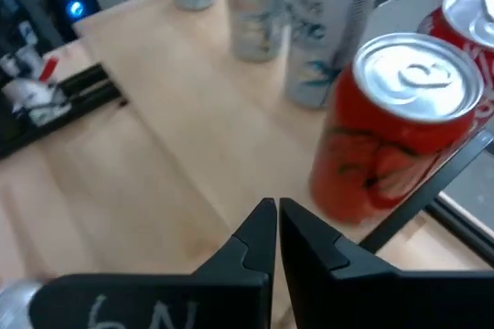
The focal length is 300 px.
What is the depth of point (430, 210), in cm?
37.2
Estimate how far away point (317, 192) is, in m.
0.214
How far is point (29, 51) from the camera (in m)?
0.515
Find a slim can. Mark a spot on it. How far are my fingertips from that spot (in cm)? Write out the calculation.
Where the fingertips would meet: pixel (282, 212), depth ≈ 10.9 cm
Slim can: pixel (256, 18), depth ≈ 26.9 cm
Ahead = object depth − fingertip depth = 26.9 − 10.9 = 16.0 cm
Right of the fingertips ≈ -0.7 cm
Down from the fingertips ≈ -14.8 cm
Distance = √(ahead² + right² + down²) = √(16.0² + (-0.7)² + (-14.8)²) = 21.8 cm
